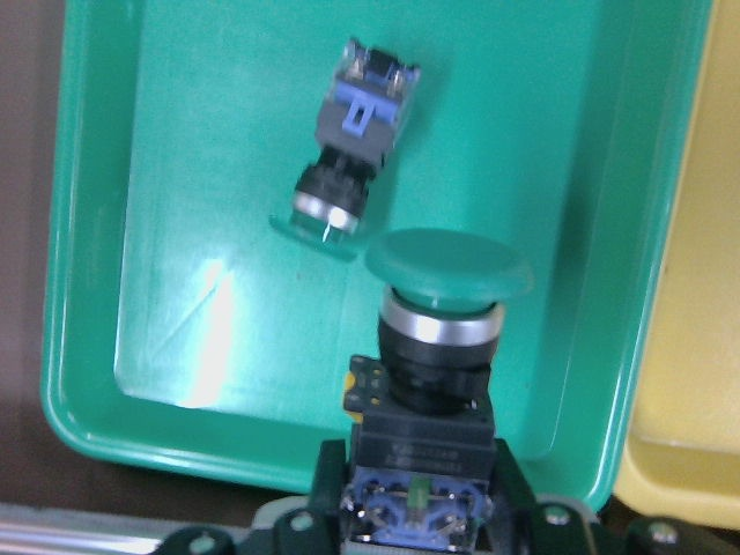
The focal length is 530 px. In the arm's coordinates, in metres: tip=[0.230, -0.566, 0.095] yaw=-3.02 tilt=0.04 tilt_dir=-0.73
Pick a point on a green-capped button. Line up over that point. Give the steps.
Green-capped button: at (445, 271)
Spot straight below the gripper: (413, 474)
Error right in the picture ~ 0.009 m
Error up in the picture ~ 0.062 m
Picture right, in the arm's axes = (cos(yaw), sin(yaw)) = (cos(-3.02), sin(-3.02)) = (-0.993, -0.121)
Picture up, in the arm's axes = (-sin(yaw), cos(yaw)) = (0.121, -0.993)
Move = error right * picture right + error up * picture up = 0.009 * (-0.993, -0.121) + 0.062 * (0.121, -0.993) = (-0.001, -0.063) m
Goal = tip + move = (0.230, -0.566) + (-0.001, -0.063) = (0.229, -0.629) m
Length of the move = sqrt((-0.001)**2 + (-0.063)**2) = 0.063 m
Lined up before the move (within 0.02 m)? 0.063 >= 0.02, so no
